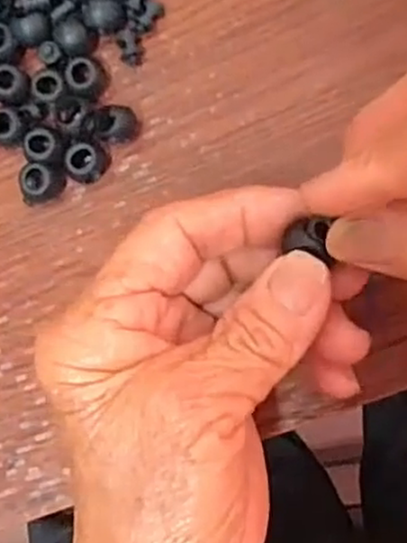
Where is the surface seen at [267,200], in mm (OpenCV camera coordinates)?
(18, -19, 197)

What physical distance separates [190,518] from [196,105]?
0.521 ft

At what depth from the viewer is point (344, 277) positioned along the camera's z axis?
0.202 meters

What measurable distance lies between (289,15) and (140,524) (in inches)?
7.48

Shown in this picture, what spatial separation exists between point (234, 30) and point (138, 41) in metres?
0.037

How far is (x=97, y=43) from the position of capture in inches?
10.78

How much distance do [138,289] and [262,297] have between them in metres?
0.034

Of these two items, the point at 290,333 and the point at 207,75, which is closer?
the point at 290,333

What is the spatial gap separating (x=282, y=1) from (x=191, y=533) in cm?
19.4

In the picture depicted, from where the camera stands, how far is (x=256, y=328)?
7.49 inches

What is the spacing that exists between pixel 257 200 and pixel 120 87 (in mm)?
107

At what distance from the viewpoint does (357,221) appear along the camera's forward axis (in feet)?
0.605

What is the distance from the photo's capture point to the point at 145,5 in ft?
0.881

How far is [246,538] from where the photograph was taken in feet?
0.644

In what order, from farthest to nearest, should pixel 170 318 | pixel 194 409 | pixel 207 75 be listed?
pixel 207 75
pixel 170 318
pixel 194 409

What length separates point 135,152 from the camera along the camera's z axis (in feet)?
0.903

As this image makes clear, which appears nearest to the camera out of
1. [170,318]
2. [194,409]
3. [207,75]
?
[194,409]

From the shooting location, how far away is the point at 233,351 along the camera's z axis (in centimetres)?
18.6

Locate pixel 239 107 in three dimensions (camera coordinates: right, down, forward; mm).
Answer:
(14, -63, 274)

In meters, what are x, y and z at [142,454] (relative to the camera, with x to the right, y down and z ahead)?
(-0.015, 0.044, 0.175)

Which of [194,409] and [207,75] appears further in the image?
[207,75]

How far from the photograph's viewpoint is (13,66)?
27.6 cm

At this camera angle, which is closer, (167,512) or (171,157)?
(167,512)
